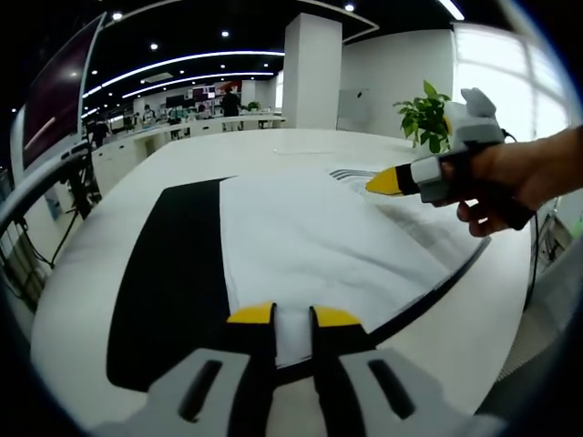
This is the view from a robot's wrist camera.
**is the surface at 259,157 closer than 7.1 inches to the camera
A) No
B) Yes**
A

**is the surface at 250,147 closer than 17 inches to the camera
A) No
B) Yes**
A

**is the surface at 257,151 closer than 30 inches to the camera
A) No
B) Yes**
B

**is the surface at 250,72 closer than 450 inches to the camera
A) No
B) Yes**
B

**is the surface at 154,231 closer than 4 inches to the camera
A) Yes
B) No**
B

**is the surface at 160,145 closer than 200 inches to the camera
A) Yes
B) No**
A

